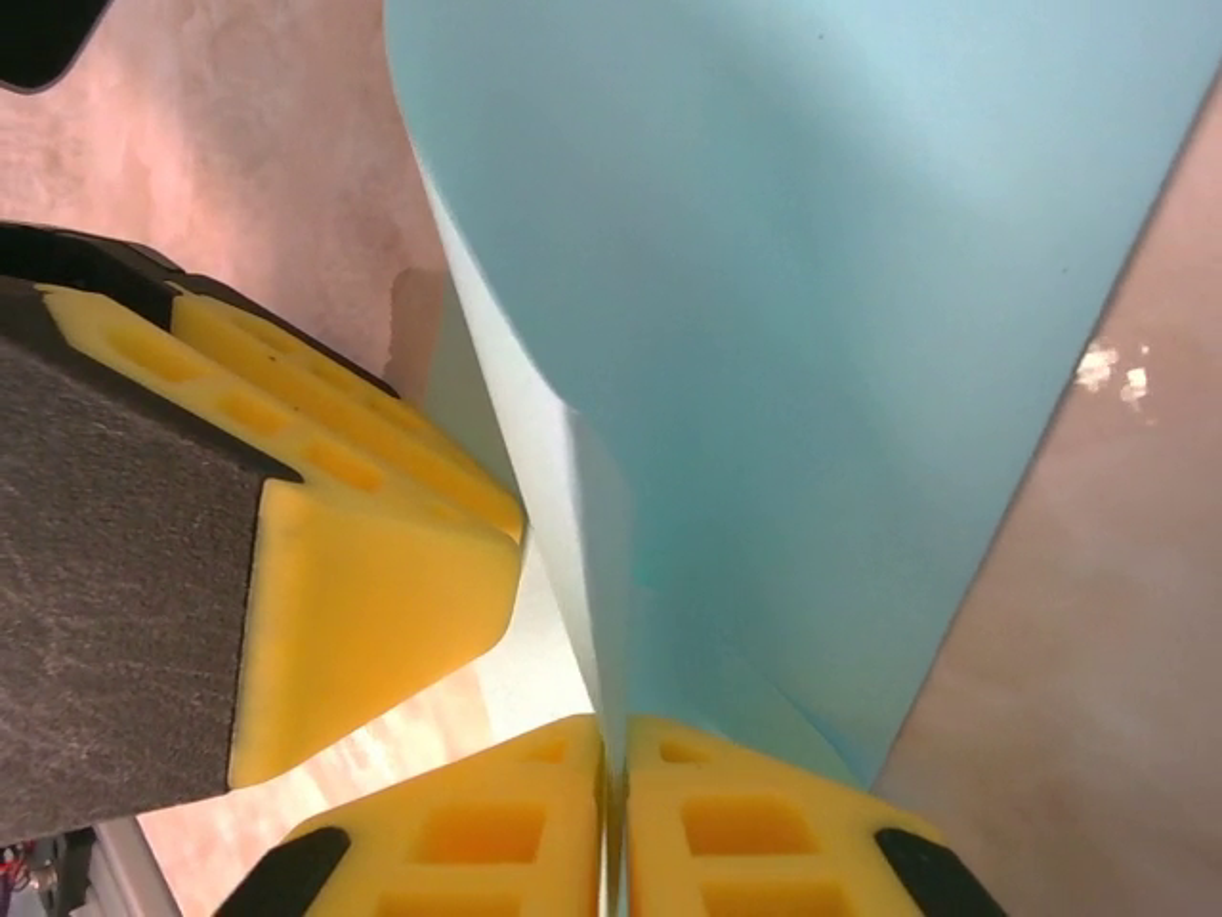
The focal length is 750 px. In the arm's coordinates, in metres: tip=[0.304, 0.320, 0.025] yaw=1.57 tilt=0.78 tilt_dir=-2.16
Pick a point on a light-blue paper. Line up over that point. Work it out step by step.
Light-blue paper: pixel (799, 243)
Spot straight below the gripper: (683, 715)
Offset right in the image ≈ 0.019 m
Offset up in the image ≈ 0.061 m
Image right, in the arm's axes = (cos(yaw), sin(yaw)) = (cos(1.57), sin(1.57)) = (0.001, 1.000)
Image up, in the arm's axes = (-sin(yaw), cos(yaw)) = (-1.000, 0.001)
Move = offset right * image right + offset up * image up = 0.019 * (0.001, 1.000) + 0.061 * (-1.000, 0.001) = (-0.061, 0.019) m
Goal = tip + move = (0.304, 0.320) + (-0.061, 0.019) = (0.243, 0.339) m
Length of the move = sqrt((-0.061)^2 + 0.019^2) = 0.064 m
Already lined up (within 0.02 m)? 0.064 >= 0.02, so no
